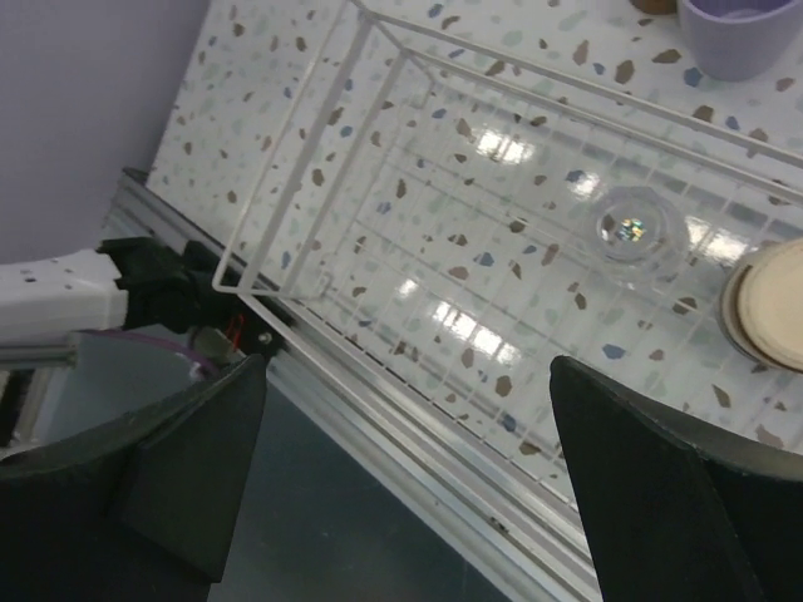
Let me know the depth of the lavender cup at [737, 38].
28.2 centimetres.

Is it a move to the right to line the TCP up with the lavender cup at [737, 38]?
Yes.

